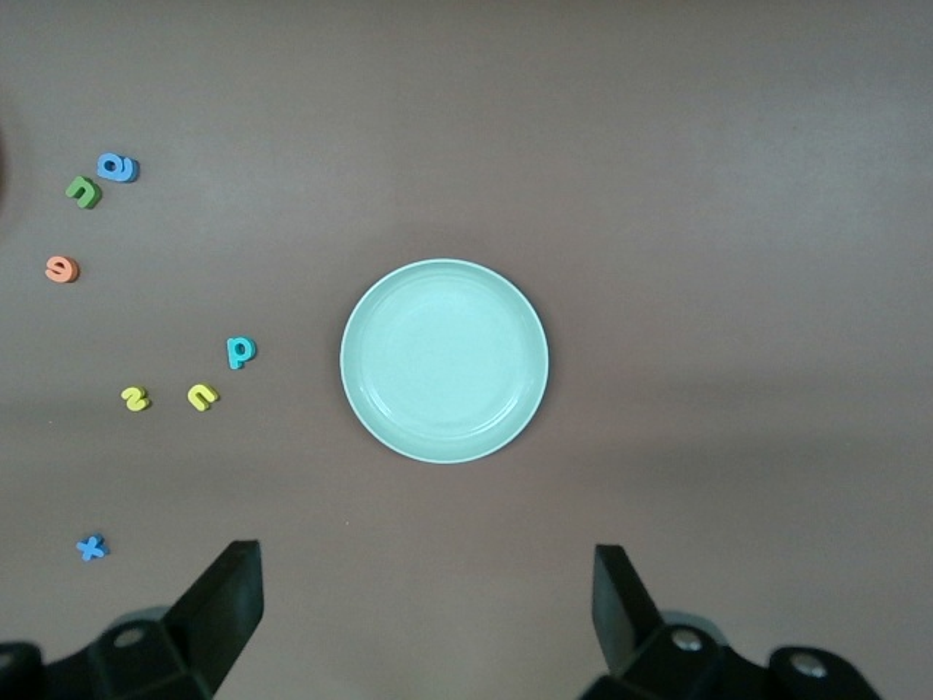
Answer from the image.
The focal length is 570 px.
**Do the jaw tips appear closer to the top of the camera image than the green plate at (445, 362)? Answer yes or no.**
No.

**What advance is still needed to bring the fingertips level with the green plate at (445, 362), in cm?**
39.8 cm in the pointing direction.

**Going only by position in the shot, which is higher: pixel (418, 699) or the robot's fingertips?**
In the shot, the robot's fingertips appear higher than pixel (418, 699).

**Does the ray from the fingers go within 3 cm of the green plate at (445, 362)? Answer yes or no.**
Yes.

